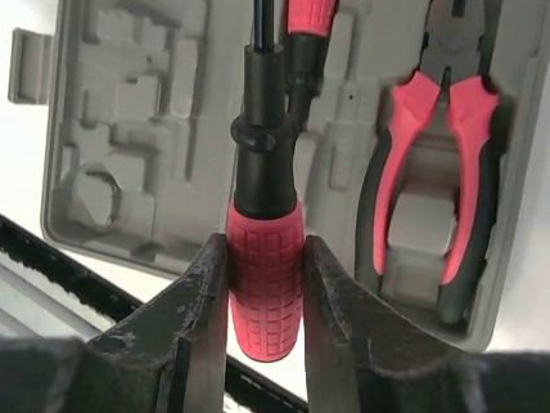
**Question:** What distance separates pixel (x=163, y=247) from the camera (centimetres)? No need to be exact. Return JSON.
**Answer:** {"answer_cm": 28}

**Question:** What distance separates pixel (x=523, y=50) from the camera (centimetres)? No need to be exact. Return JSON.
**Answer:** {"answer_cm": 20}

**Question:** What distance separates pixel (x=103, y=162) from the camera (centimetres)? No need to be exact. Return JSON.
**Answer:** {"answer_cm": 29}

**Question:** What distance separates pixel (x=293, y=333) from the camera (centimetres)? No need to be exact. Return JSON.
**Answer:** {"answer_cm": 15}

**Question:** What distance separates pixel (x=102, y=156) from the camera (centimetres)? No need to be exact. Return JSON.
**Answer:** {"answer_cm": 29}

